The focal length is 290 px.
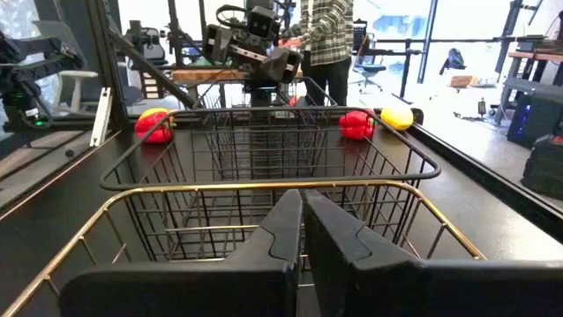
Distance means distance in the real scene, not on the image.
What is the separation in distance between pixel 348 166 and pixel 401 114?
260 millimetres

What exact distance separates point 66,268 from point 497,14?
14.253 feet

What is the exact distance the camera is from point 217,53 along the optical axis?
0.532 m

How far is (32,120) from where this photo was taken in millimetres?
740

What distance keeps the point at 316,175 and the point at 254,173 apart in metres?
0.106

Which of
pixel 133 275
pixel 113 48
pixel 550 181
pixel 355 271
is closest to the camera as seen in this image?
pixel 133 275

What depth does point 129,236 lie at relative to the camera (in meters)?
0.346

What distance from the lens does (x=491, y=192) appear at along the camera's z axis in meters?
0.450

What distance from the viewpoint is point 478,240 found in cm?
34.9

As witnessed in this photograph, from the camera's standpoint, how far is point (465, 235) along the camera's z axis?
358 mm

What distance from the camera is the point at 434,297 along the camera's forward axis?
0.035 m

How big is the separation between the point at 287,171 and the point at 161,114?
0.374 metres

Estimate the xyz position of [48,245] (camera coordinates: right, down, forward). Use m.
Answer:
(-0.273, 0.102, 0.333)

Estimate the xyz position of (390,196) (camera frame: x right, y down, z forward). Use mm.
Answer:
(164, 57, 432)

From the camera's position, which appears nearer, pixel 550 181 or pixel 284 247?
pixel 284 247

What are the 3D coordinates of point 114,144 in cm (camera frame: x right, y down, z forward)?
(-37.2, -3.2, 63.4)

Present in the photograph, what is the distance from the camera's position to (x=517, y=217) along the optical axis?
394 millimetres

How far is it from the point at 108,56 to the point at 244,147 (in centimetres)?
39.6

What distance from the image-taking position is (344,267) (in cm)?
6.2

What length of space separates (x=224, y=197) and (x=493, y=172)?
44.4 cm

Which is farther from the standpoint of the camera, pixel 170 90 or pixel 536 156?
pixel 536 156

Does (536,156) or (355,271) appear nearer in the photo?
(355,271)

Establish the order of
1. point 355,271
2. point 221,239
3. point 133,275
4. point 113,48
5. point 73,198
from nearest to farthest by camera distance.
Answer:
1. point 133,275
2. point 355,271
3. point 221,239
4. point 73,198
5. point 113,48
